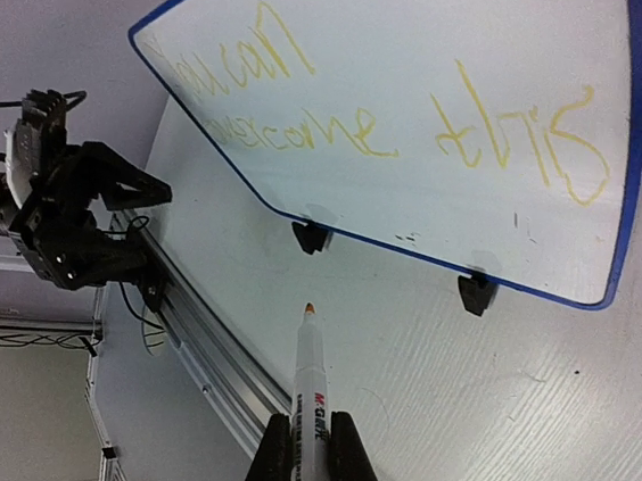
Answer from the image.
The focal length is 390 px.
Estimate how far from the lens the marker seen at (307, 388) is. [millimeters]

Close to 103 millimetres.

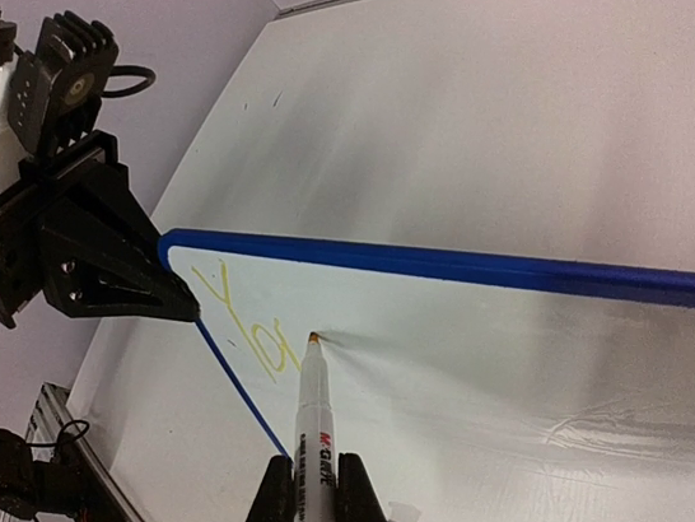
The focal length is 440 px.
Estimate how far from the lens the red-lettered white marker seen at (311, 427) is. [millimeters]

Close to 105 millimetres.

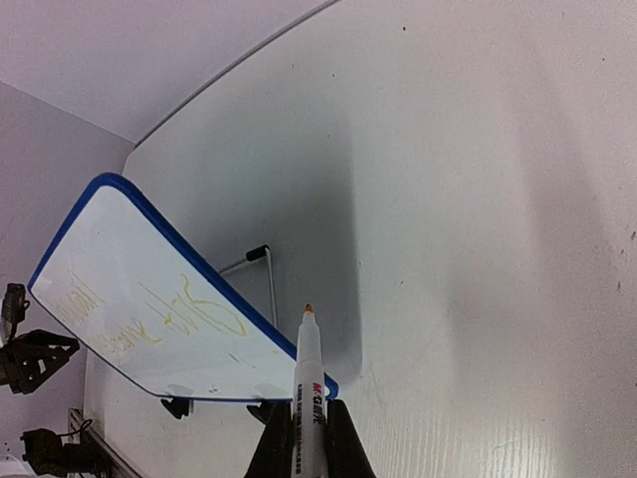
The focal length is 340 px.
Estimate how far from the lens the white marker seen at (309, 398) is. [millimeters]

Close to 96 millimetres.

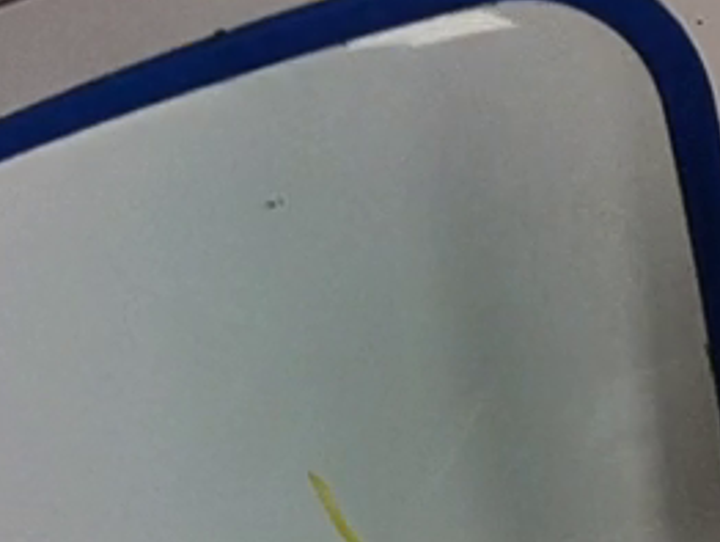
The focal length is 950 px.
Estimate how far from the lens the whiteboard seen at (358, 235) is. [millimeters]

Close to 117 millimetres.

